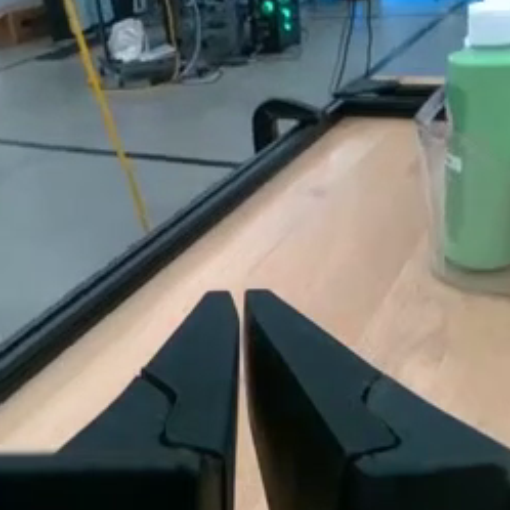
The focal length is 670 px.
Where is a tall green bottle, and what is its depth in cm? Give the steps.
Location: (490, 91)
Edge pixels: (489, 269), (493, 3)
Size in the image = sqrt((493 - 489)^2 + (269 - 3)^2) = 266 px
Actual size: about 16.1 cm
Depth = focal length * actual size / size in the image = 670 * 16.1 / 266 = 40.6 cm
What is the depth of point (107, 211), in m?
2.71
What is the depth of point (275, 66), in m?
4.60
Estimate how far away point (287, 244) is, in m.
0.51
